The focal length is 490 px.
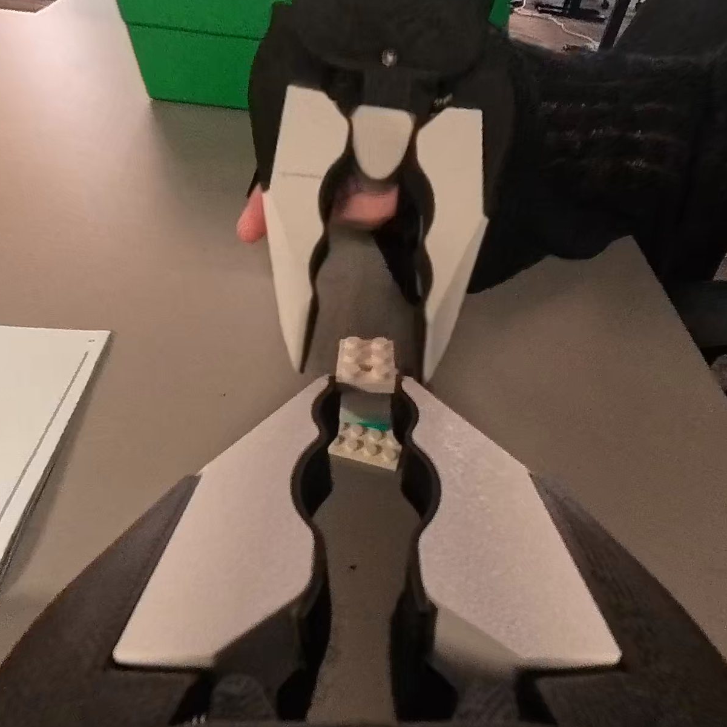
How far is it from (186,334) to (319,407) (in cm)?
14.9

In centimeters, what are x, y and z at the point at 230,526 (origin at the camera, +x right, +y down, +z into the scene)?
(-2.3, 2.9, 8.0)

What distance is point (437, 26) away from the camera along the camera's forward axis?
0.198 meters

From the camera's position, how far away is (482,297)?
290 mm

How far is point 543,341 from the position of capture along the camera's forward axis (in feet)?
0.870

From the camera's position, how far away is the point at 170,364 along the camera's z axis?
8.99 inches

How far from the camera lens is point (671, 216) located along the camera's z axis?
0.361m

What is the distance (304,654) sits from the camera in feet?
0.220

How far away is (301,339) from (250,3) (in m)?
0.317

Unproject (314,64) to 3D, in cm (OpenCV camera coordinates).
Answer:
(-1.8, -10.6, 19.7)

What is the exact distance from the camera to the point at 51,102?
417 mm

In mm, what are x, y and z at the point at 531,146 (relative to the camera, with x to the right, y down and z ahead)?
(104, -130, 326)

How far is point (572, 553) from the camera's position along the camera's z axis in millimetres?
75

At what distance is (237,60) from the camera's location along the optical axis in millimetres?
411
